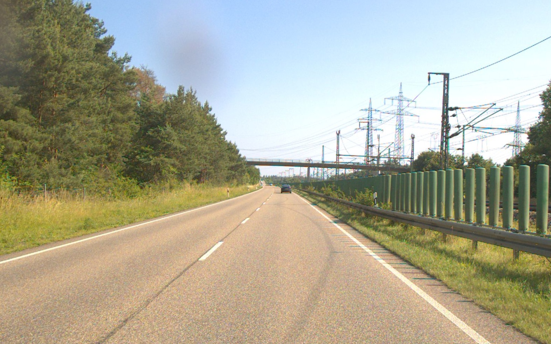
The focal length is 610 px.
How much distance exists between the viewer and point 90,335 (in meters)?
6.13

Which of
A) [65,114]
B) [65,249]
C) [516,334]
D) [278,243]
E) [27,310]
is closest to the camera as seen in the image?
[516,334]

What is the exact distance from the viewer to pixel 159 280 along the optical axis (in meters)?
9.72

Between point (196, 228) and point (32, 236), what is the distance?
5546 millimetres

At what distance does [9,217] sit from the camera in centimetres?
1817

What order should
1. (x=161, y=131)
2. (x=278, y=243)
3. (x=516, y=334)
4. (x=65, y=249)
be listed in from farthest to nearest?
(x=161, y=131), (x=278, y=243), (x=65, y=249), (x=516, y=334)

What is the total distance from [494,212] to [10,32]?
18.8 meters

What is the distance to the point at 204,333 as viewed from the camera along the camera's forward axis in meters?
6.34

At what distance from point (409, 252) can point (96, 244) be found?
7.94 m

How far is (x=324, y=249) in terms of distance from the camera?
14612 millimetres

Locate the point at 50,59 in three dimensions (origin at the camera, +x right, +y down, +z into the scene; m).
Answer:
(-10.24, -4.88, 28.07)

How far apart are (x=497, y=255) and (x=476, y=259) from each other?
1077 mm

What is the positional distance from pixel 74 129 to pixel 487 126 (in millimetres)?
31622

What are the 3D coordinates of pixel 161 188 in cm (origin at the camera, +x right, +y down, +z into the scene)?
(-911, 128, 4890)

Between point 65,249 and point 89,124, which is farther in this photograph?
point 89,124

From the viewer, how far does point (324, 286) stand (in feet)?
30.3

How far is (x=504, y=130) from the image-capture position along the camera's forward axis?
156 feet

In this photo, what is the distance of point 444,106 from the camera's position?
48120 mm

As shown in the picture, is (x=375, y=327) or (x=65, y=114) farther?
(x=65, y=114)

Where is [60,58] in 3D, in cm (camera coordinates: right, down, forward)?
(-998, -503, 2869)

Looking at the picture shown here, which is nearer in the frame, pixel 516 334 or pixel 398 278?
pixel 516 334

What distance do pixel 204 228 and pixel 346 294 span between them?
13078 millimetres

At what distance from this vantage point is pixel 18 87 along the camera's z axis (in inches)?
1249
